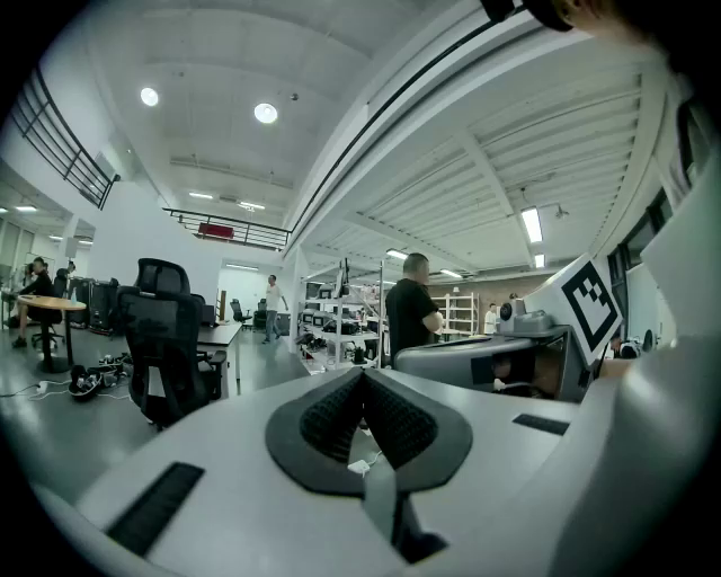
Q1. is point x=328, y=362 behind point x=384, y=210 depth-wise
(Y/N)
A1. N

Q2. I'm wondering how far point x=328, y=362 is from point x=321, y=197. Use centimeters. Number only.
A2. 234

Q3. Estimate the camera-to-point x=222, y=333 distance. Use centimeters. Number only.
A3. 140

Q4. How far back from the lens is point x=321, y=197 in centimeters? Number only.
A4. 235

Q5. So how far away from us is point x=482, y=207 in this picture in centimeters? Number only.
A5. 212

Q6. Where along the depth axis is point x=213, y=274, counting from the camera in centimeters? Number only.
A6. 347

